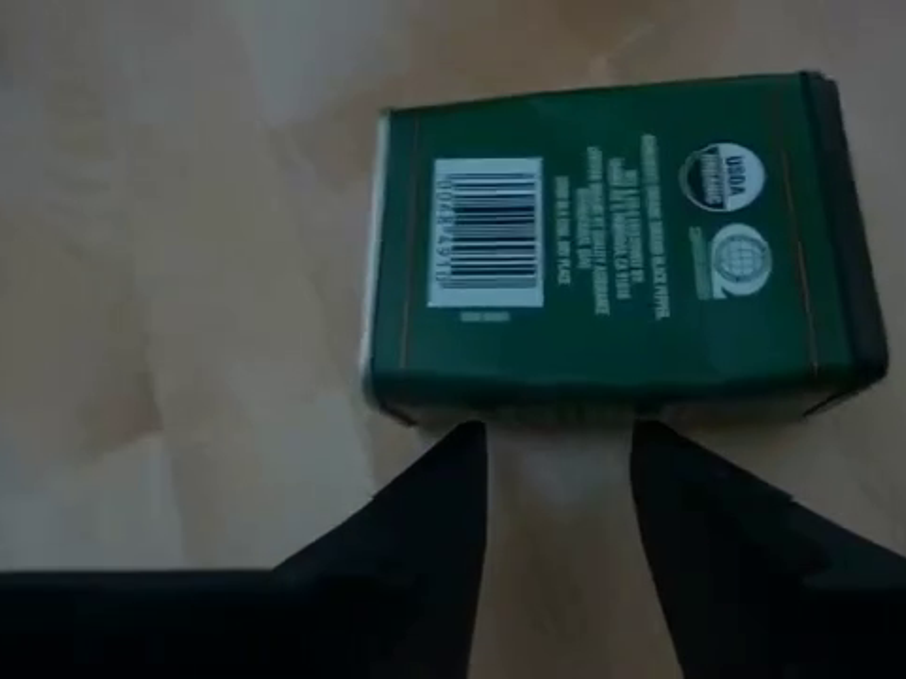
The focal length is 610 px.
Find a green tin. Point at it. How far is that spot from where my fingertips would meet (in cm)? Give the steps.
Where the fingertips would meet: pixel (561, 446), depth ≈ 10.9 cm
Green tin: pixel (620, 257), depth ≈ 10.0 cm
Ahead = object depth - fingertip depth = 10.0 - 10.9 = -0.9 cm
Right of the fingertips ≈ 0.9 cm
Down from the fingertips ≈ -3.2 cm
Distance = √(ahead² + right² + down²) = √((-0.9)² + 0.9² + (-3.2)²) = 3.4 cm
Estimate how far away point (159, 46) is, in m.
0.17
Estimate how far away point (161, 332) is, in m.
0.14
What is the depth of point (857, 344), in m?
0.09
